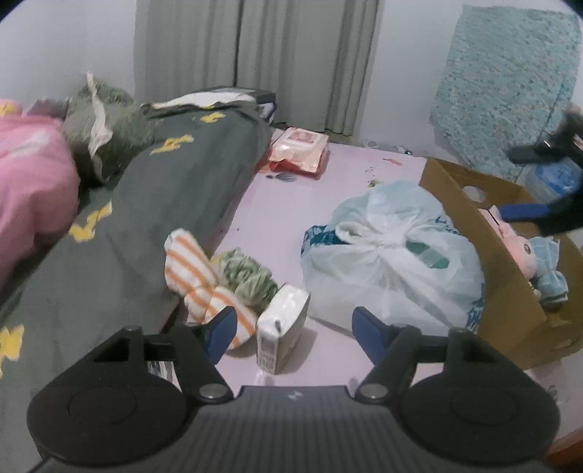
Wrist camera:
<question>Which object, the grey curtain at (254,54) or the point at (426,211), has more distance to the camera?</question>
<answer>the grey curtain at (254,54)</answer>
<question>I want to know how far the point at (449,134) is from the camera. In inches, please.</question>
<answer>61.8 inches</answer>
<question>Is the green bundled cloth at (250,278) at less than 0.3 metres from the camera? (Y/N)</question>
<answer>Y</answer>
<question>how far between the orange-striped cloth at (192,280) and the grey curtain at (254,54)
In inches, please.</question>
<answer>98.2 inches</answer>
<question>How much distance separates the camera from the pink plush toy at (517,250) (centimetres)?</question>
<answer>32.4 centimetres</answer>
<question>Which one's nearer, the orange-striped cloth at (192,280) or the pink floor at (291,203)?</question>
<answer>the orange-striped cloth</answer>
